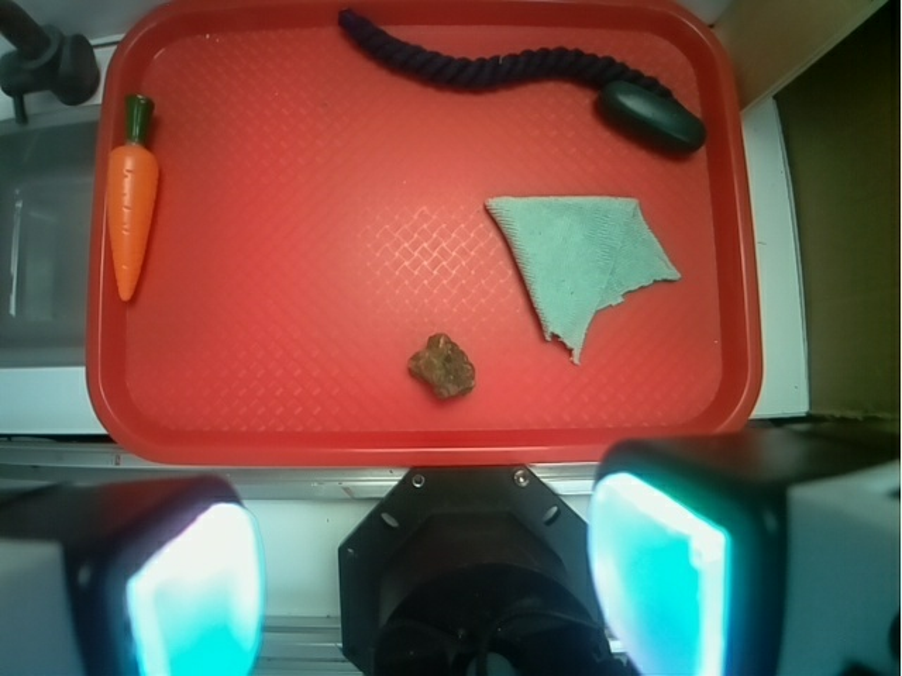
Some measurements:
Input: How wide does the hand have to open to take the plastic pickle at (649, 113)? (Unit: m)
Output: 0.027 m
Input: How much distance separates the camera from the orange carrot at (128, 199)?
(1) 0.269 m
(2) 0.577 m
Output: 1
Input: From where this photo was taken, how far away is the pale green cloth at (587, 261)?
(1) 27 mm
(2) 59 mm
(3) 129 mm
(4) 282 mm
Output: 4
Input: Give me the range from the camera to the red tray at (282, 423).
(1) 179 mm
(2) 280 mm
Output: 2
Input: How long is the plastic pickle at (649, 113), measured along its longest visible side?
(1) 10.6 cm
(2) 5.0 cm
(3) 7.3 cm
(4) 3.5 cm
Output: 3
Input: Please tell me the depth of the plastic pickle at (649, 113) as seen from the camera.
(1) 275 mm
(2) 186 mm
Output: 1
